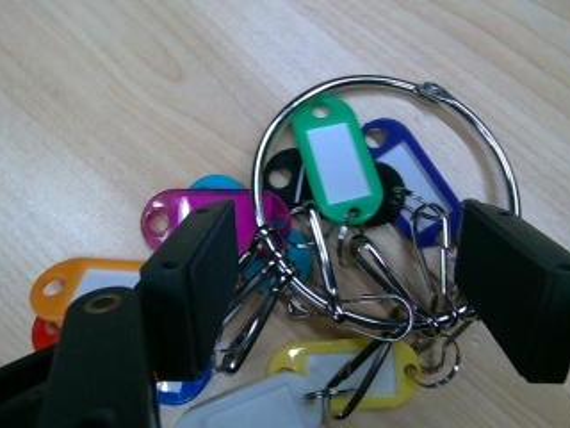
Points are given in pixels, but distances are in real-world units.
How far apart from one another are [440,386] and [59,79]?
16.5 centimetres

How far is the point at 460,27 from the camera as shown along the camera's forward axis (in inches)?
5.55

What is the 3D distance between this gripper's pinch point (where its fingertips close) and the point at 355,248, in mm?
13

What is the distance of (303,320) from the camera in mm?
126

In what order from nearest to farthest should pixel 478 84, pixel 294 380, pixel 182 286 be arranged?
1. pixel 182 286
2. pixel 294 380
3. pixel 478 84

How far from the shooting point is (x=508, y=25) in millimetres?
141

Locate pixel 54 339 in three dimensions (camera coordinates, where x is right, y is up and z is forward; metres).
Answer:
(-0.068, -0.037, 0.120)

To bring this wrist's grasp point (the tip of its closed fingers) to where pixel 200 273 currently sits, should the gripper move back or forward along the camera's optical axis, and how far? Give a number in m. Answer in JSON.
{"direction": "back", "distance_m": 0.038}

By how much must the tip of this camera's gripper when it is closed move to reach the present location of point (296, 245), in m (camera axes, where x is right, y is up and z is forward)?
(-0.014, -0.003, 0.007)

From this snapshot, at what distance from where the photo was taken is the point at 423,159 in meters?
0.126

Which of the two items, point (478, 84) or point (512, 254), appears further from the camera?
point (478, 84)

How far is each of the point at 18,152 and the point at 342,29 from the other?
0.120 meters

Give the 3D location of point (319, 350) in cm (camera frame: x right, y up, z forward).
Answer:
(1.1, -4.3, 12.1)

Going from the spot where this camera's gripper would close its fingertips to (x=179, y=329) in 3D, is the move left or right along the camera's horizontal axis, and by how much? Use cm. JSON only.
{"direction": "left", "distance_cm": 3.7}

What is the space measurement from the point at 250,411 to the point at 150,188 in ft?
0.254

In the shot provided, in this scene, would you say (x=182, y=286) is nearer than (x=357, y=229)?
Yes

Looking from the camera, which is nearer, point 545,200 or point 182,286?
point 182,286

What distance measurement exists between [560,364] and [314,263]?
6.9 centimetres

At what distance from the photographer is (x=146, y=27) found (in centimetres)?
14.2

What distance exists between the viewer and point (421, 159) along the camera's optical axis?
126 millimetres

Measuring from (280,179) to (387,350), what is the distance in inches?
2.53

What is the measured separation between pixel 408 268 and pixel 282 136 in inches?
2.46

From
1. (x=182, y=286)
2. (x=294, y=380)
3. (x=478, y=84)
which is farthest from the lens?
(x=478, y=84)

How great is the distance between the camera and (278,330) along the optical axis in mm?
126

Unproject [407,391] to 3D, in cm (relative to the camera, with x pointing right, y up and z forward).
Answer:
(3.8, -5.6, 11.8)

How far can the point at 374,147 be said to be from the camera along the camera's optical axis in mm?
129

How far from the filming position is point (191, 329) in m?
0.071
